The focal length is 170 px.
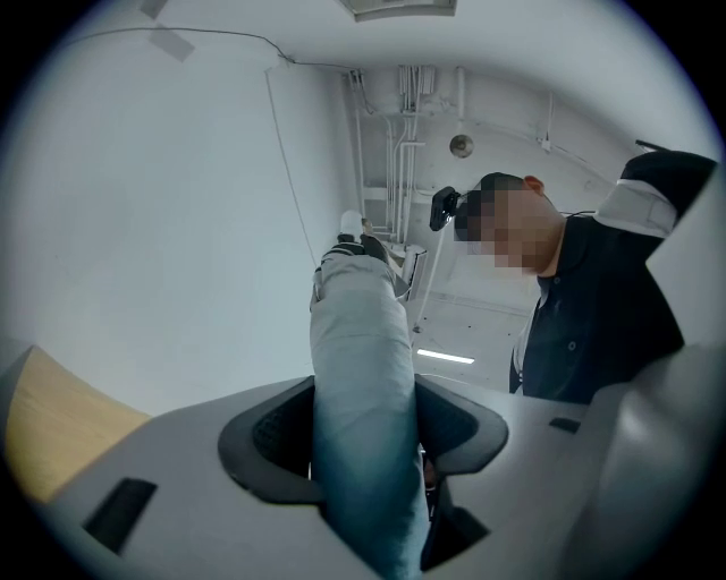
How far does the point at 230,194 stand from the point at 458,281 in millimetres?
2977

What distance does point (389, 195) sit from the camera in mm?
1734

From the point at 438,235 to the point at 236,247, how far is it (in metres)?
2.297

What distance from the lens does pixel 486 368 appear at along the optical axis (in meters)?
4.455

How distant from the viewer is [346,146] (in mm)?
1355

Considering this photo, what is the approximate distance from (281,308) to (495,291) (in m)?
3.132

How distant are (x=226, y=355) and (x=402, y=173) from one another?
6.684 ft

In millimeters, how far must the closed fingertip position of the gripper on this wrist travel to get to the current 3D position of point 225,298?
912

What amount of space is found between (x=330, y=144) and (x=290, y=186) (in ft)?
2.166

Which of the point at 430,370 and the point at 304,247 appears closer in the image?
the point at 304,247

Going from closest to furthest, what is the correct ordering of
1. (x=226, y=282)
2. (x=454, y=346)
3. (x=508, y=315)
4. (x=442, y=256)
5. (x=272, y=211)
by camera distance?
(x=226, y=282) < (x=272, y=211) < (x=442, y=256) < (x=508, y=315) < (x=454, y=346)

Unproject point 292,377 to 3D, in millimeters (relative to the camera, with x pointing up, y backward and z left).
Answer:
(-782, -1385, 641)

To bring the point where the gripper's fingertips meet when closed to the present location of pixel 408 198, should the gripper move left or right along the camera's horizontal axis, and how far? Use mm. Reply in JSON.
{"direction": "right", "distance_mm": 482}

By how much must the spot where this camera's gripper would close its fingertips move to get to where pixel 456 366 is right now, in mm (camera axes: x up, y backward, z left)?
(-2356, -4719, -2968)

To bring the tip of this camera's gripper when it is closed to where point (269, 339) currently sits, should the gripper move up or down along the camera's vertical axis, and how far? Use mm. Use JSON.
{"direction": "down", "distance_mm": 275}

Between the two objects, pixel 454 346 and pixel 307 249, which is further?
pixel 454 346

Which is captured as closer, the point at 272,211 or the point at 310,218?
the point at 272,211

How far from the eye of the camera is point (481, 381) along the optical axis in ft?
16.734

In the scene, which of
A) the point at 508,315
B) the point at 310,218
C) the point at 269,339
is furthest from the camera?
the point at 508,315

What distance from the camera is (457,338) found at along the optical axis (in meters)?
3.822

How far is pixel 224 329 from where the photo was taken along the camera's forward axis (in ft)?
2.366

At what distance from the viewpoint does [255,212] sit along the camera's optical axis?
2.538 feet

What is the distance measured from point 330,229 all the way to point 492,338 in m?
4.200

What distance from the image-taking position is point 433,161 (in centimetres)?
149.6

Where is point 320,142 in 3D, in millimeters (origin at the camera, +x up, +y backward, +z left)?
(1174, -1073, 336)

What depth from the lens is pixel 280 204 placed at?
924 mm

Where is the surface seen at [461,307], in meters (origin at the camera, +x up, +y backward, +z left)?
(-0.324, -3.130, -1.942)
